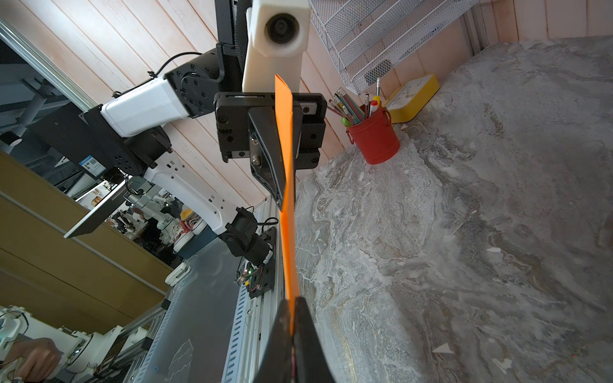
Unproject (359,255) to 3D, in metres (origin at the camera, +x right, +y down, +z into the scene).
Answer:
(0.121, 0.117, 0.399)

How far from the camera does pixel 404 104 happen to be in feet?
1.895

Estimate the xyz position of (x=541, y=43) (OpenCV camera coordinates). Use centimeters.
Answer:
(53.2, -29.0, 46.0)

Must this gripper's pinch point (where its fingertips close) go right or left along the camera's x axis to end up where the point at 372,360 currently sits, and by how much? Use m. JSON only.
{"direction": "right", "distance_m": 0.100}

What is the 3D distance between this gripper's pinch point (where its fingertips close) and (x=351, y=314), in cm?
28.8

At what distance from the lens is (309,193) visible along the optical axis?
679 millimetres

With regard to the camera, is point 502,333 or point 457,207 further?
point 457,207

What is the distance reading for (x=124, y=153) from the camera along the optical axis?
0.377 m

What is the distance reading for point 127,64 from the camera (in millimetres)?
622

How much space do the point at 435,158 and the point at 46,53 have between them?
104.7 centimetres

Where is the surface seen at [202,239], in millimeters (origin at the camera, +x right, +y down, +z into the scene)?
(-391, 200, 911)

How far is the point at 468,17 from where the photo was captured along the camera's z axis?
57.9 centimetres

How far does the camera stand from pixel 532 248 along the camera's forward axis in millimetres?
250

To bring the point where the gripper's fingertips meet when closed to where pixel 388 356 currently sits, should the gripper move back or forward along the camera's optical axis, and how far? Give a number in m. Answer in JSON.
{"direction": "forward", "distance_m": 0.173}

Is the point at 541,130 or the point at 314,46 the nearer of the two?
the point at 541,130

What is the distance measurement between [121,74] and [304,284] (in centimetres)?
75.5

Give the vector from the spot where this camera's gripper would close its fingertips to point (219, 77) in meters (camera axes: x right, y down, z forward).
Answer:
(-0.086, -0.170, 0.150)

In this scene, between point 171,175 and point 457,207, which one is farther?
point 171,175

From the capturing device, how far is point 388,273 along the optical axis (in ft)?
1.117

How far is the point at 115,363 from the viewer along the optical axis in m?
0.708

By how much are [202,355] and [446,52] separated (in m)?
0.993

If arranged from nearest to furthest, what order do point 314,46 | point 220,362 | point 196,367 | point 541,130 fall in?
point 541,130 < point 220,362 < point 196,367 < point 314,46

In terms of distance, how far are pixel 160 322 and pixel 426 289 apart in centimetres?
84.2

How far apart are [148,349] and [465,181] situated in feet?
3.056

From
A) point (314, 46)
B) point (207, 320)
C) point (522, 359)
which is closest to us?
point (522, 359)

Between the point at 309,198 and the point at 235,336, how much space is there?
0.374 meters

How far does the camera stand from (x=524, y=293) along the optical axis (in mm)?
230
